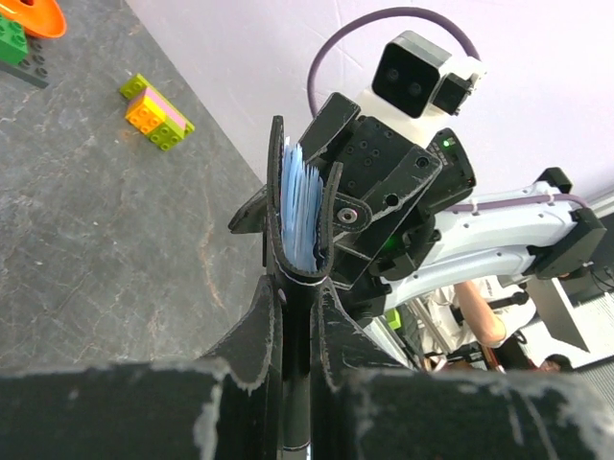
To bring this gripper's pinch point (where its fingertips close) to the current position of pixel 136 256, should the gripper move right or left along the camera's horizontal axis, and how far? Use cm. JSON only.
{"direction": "left", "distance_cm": 15.8}

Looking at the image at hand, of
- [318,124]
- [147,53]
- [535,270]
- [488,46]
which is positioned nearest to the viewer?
[318,124]

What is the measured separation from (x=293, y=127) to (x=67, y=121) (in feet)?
1.344

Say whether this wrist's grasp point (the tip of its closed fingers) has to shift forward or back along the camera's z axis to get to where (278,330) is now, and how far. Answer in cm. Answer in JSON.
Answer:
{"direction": "back", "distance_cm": 5.3}

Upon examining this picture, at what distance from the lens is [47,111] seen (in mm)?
376

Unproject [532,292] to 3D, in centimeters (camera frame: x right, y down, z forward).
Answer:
(62.1, 17.3, 113.8)

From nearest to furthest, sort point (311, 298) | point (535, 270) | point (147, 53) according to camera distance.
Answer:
point (311, 298) → point (535, 270) → point (147, 53)

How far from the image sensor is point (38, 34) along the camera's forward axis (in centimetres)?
37.5

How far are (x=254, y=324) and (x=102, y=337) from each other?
26.8 cm

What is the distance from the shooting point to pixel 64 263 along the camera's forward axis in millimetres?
317

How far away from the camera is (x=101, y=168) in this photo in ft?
1.322

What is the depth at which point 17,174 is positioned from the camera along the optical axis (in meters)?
0.317

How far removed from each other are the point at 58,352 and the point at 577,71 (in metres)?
0.792

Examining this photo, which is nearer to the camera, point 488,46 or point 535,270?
point 535,270

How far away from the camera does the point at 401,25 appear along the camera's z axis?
64.8 cm

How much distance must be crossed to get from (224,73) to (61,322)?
528mm

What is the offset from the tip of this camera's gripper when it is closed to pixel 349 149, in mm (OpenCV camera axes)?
(32, -74, 133)

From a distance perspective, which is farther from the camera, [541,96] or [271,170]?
[541,96]

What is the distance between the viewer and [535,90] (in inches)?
26.84

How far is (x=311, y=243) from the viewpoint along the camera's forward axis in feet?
0.398

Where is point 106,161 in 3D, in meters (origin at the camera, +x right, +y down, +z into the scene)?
(-0.202, -0.069, 0.416)

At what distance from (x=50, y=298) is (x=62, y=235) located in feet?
0.191

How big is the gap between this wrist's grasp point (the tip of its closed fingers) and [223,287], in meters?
0.357

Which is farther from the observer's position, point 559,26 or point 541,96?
point 541,96

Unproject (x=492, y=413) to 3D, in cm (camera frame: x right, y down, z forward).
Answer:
(1.4, 1.4, 3.2)

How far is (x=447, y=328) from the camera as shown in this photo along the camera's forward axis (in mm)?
1523

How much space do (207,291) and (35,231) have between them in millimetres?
191
